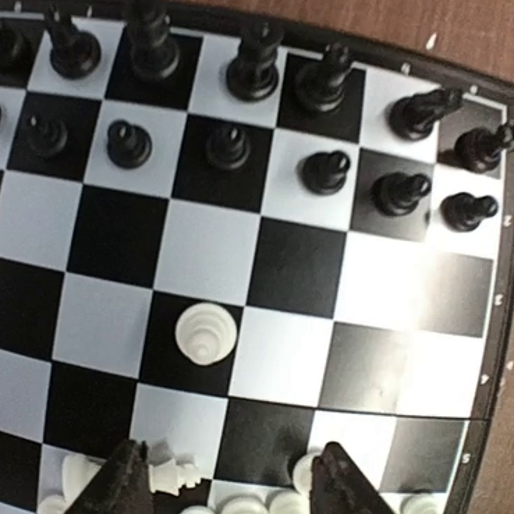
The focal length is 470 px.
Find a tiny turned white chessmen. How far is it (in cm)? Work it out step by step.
Location: (205, 326)
Endpoints: (190, 308), (223, 358)
Apparent size = √((223 - 190)² + (358 - 308)²) = 60 px
Physical size ≈ 2.1 cm
Depth = focal length · physical size / apparent size = 470 · 2.1 / 60 = 16.4 cm
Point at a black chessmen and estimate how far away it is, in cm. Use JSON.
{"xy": [251, 74], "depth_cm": 15.5}
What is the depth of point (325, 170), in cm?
15.2
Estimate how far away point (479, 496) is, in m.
0.168
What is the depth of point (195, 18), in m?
0.169
